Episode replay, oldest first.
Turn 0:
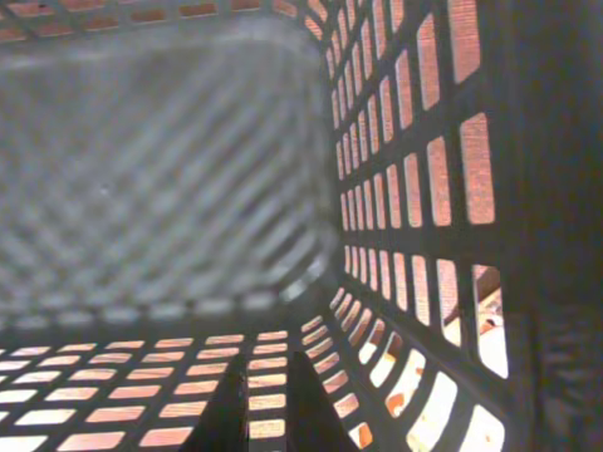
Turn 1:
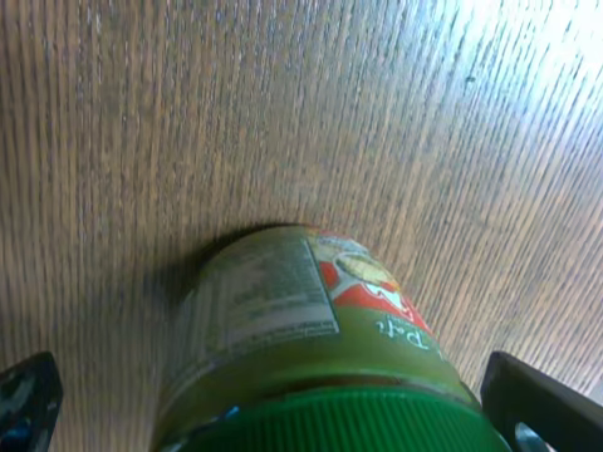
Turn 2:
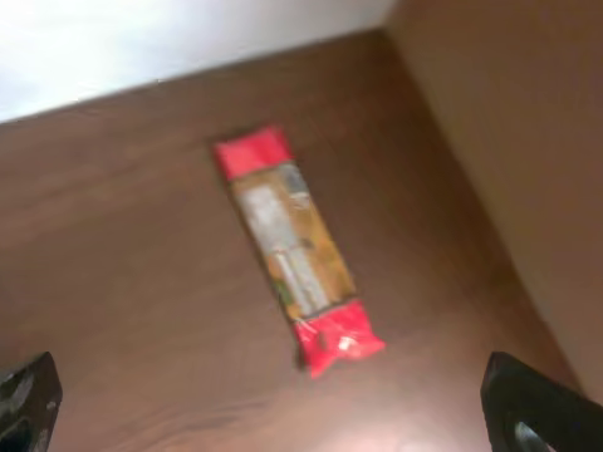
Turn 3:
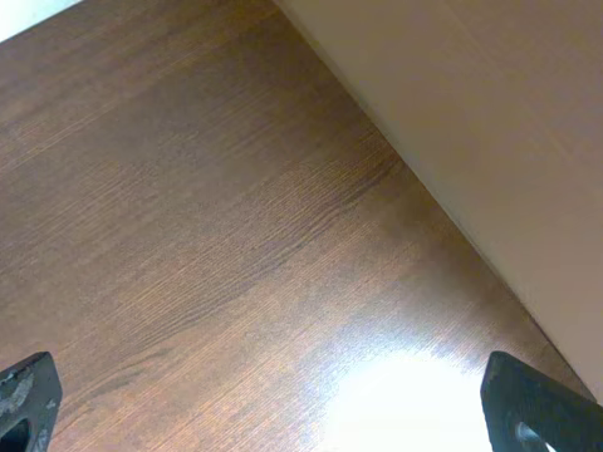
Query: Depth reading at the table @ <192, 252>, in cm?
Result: 46.8cm.
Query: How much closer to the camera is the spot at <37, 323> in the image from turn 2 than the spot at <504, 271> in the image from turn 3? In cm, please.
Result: 10.5cm.
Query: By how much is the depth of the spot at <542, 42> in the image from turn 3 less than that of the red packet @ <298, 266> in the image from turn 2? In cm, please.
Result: 14.4cm.
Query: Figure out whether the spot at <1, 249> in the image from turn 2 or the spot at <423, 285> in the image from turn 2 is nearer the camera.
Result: The spot at <1, 249> in the image from turn 2.
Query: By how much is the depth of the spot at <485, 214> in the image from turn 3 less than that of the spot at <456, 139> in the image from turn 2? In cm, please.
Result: 10.4cm.
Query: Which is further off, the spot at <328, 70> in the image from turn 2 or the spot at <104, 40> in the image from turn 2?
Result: The spot at <328, 70> in the image from turn 2.
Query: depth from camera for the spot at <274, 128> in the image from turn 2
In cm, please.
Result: 51.7cm.
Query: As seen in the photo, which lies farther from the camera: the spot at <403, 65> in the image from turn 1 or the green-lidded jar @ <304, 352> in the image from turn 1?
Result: The spot at <403, 65> in the image from turn 1.
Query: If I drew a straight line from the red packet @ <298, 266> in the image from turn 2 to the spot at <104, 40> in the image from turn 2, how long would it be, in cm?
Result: 32.2cm.
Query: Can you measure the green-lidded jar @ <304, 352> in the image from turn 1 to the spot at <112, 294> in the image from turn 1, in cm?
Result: 7.6cm.
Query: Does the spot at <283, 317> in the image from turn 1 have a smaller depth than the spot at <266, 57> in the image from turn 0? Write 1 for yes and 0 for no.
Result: 1
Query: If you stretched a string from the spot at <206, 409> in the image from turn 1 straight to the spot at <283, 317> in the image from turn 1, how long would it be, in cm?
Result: 2.0cm.
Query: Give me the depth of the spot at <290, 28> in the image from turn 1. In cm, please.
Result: 9.5cm.
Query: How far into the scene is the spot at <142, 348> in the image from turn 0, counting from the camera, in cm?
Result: 29.1cm.
